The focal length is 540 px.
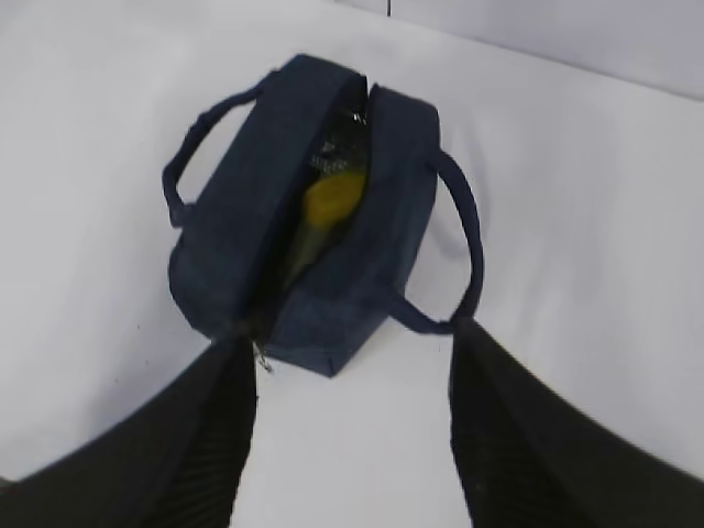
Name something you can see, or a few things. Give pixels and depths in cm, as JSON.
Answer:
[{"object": "bag", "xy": [248, 235], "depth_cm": 35.3}]

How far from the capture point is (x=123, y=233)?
0.560m

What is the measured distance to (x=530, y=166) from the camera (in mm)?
560

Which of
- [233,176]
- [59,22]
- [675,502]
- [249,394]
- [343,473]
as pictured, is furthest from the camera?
[59,22]

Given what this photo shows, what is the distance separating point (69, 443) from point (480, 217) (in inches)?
17.44

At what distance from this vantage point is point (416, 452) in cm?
48.0

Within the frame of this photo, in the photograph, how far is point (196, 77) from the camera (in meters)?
0.616

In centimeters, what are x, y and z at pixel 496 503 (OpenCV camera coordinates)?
(2.3, 4.2, 8.8)

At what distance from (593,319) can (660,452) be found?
0.404 feet

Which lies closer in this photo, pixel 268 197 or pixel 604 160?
pixel 268 197

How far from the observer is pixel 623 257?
0.524 m

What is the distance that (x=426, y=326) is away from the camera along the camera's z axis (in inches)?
15.02

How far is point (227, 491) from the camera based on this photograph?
0.098 m

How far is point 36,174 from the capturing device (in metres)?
0.587

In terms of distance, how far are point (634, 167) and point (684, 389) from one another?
219 millimetres

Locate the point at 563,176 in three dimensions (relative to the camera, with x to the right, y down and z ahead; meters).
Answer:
(0.214, -0.069, 0.554)

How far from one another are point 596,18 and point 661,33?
0.200 feet

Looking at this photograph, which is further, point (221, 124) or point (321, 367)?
point (221, 124)
